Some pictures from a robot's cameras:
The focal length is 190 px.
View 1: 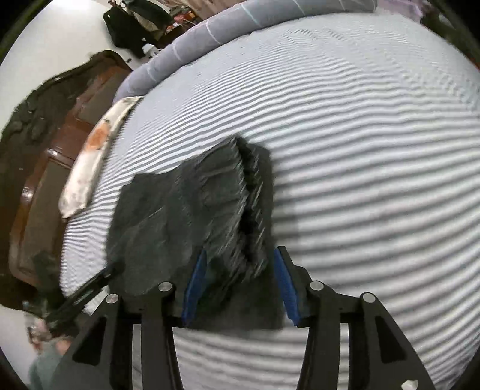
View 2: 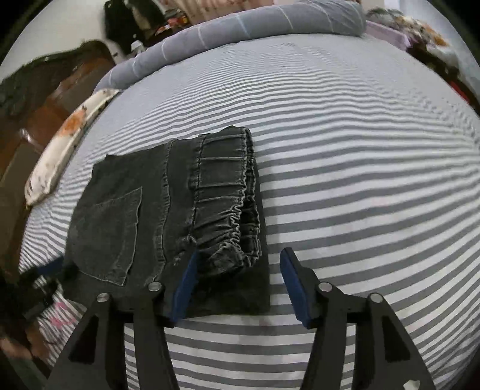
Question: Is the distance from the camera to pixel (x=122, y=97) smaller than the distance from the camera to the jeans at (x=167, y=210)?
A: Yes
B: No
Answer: B

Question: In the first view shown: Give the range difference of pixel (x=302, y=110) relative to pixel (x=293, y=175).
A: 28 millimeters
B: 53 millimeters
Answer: A

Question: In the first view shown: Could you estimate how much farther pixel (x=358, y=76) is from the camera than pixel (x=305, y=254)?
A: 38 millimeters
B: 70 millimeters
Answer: A

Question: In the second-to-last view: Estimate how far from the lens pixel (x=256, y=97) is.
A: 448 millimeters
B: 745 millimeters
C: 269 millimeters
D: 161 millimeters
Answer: C

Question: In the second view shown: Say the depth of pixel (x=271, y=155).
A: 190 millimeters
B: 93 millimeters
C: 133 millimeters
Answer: A

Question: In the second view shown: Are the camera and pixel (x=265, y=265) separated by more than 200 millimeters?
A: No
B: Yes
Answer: A

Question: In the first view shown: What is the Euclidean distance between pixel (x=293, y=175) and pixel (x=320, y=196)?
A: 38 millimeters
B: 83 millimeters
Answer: A

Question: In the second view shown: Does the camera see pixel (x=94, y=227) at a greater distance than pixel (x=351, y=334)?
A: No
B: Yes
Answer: B

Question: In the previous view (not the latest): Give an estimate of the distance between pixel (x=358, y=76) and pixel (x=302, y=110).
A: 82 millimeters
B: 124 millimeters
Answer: B

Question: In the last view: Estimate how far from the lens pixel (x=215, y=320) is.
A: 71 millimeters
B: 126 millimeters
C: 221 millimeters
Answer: B

